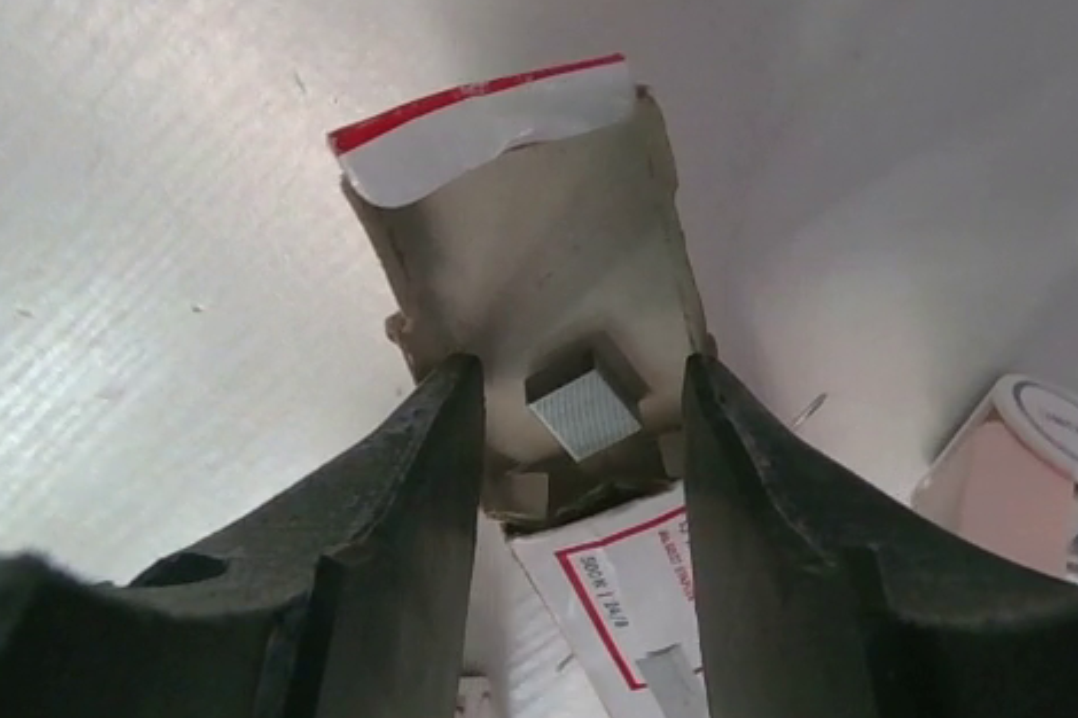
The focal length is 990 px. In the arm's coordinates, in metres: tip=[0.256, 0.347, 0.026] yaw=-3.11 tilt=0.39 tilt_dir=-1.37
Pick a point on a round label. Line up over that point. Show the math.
Round label: at (1060, 418)
Going straight down, the gripper lands at: (581, 370)
Gap right in the image: about 0.077 m
Gap up in the image: about -0.010 m
Image right, in the arm's axes = (cos(yaw), sin(yaw)) = (cos(-3.11), sin(-3.11)) = (-1.000, -0.032)
Image up, in the arm's axes = (-sin(yaw), cos(yaw)) = (0.032, -1.000)
Move = gap right * image right + gap up * image up = 0.077 * (-1.000, -0.032) + (-0.010) * (0.032, -1.000) = (-0.077, 0.008) m
Goal = tip + move = (0.256, 0.347) + (-0.077, 0.008) = (0.179, 0.355) m
Length of the move = sqrt((-0.077)^2 + 0.008^2) = 0.077 m
Lined up to begin with (within 0.02 m)? 0.077 >= 0.02, so no
